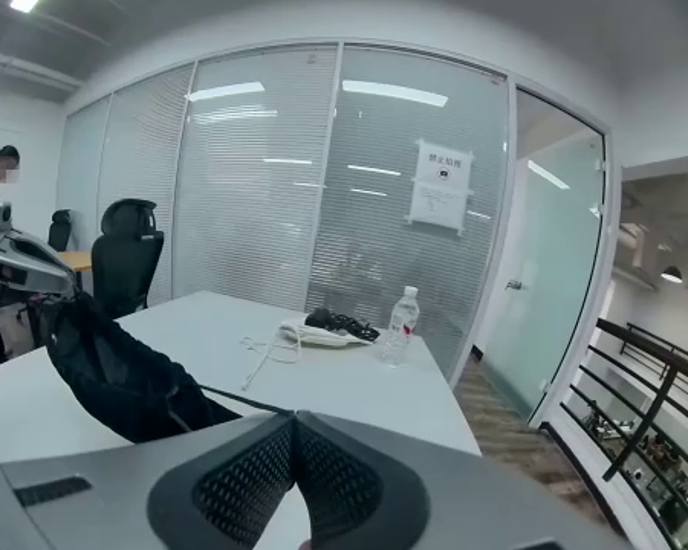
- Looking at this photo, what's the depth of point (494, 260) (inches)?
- 52.6in
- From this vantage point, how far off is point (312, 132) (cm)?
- 129.7cm
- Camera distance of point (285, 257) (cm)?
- 141.0cm
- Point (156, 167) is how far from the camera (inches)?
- 53.4in
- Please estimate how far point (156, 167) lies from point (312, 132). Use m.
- 1.224m
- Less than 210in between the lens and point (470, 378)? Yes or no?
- Yes
